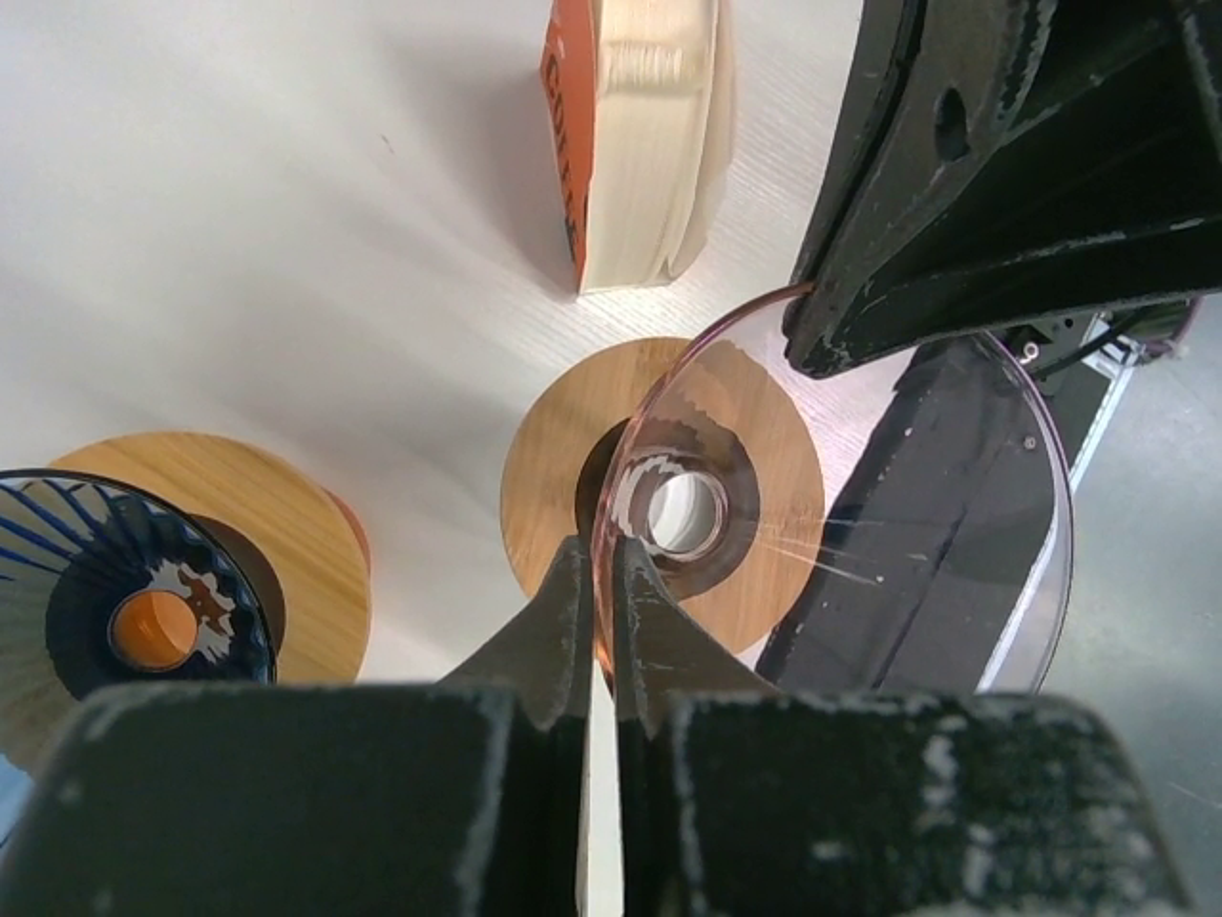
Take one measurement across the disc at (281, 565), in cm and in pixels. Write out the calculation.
Physical size ≈ 9.8 cm
Edge pixels: (142, 434), (366, 645)
Size in the image = √((366 - 142)² + (645 - 434)²) = 308 px
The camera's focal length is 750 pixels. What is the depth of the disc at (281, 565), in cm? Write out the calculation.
Distance = focal length × physical size / size in the image = 750 × 9.8 / 308 = 23.9 cm
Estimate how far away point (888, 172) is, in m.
0.112
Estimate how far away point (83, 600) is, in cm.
21.5
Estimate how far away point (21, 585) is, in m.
0.196
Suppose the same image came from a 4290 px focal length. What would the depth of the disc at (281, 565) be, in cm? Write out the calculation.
Distance = focal length × physical size / size in the image = 4290 × 9.8 / 308 = 136.5 cm
